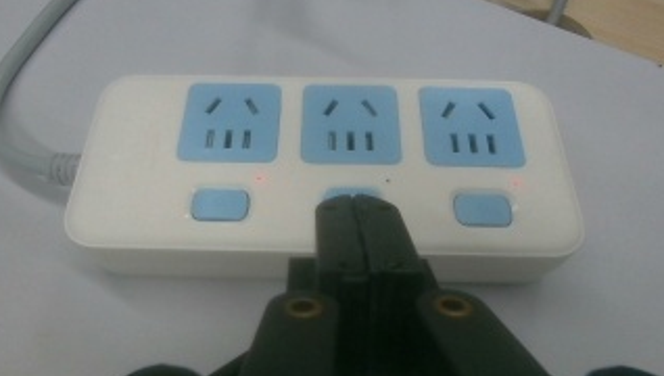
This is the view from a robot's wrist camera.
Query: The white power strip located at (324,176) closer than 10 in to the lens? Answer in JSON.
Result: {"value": true}
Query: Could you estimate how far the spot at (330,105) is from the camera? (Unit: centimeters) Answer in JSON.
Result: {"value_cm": 16.4}
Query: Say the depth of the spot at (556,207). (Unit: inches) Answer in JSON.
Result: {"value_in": 5.8}
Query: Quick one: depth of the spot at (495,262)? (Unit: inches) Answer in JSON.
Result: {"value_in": 5.7}
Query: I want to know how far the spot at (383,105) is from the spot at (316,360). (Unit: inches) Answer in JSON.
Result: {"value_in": 4.7}
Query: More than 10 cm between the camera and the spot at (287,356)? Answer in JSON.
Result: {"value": false}
